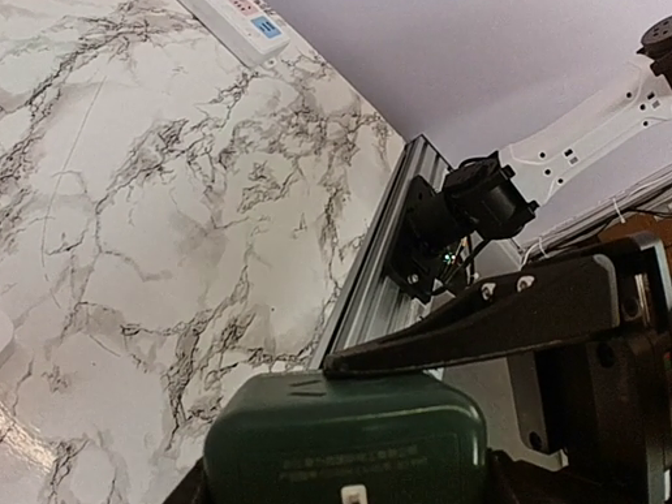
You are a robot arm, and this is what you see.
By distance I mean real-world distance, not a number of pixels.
What is the distance between the spot at pixel x=309, y=265 and the spot at pixel x=172, y=29, measured point to point? -> roughly 29.5 centimetres
How far are the spot at pixel x=9, y=179 and the spot at pixel x=581, y=383 from each other? -> roughly 34.1 centimetres
Which one is closer up, the spot at pixel x=581, y=383 or the spot at pixel x=113, y=201? -> the spot at pixel x=581, y=383
What's the camera's distance to the spot at pixel x=9, y=179? -> roughly 24.3 centimetres
What's the distance to the spot at pixel x=314, y=82 from the camera position? -> roughly 54.6 centimetres
In the actual world, the spot at pixel x=313, y=257 is how far from the spot at pixel x=314, y=82? -> roughly 26.4 centimetres
How far does the spot at pixel x=309, y=265 lie from the point of view of this shot? -> roughly 40.0 centimetres
Depth of the spot at pixel x=313, y=257 from the viewer? -> roughly 40.8 centimetres
